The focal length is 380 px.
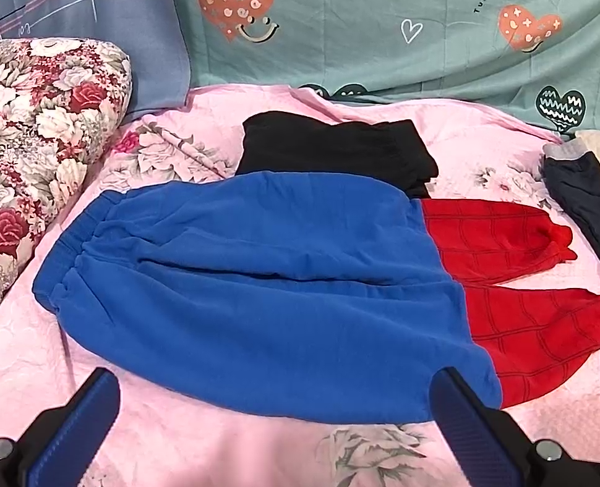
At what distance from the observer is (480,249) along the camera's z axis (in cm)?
44.3

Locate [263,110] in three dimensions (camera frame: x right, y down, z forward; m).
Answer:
(-0.064, -0.242, 0.664)

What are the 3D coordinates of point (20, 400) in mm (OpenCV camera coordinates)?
(-253, 142, 256)

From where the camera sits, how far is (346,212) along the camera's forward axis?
1.445 feet

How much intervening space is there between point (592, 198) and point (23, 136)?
35.37 inches

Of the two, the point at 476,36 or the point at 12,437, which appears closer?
the point at 12,437

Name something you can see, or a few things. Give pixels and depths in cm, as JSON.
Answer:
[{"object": "folded black garment", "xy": [333, 153], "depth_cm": 52.1}]

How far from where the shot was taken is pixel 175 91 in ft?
2.124

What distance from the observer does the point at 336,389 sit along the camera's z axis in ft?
0.945

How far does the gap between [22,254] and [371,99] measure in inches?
25.71

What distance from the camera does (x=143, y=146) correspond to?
23.18 inches

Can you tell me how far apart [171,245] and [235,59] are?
0.499m

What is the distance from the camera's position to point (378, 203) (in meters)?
0.449

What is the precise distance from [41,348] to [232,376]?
20.4cm

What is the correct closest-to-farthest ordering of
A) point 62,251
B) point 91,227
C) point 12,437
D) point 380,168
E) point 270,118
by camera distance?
1. point 12,437
2. point 62,251
3. point 91,227
4. point 380,168
5. point 270,118

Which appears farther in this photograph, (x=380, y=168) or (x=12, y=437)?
(x=380, y=168)

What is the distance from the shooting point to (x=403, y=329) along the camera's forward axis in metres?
0.322

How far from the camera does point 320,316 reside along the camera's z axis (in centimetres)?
33.1
